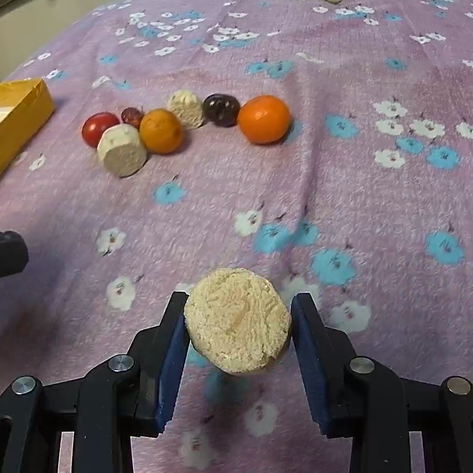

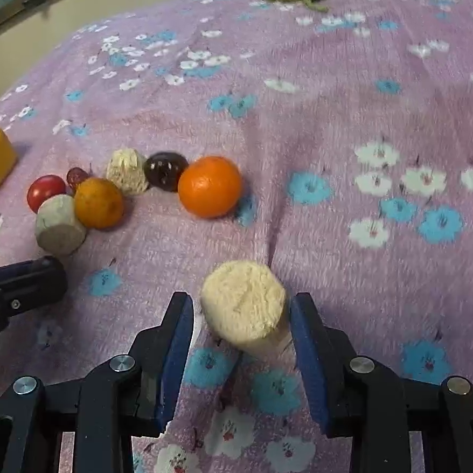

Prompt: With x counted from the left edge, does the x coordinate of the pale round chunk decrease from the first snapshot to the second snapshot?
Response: yes

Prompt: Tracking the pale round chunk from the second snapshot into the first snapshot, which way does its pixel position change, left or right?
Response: right

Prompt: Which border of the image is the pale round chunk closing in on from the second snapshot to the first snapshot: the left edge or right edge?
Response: right edge

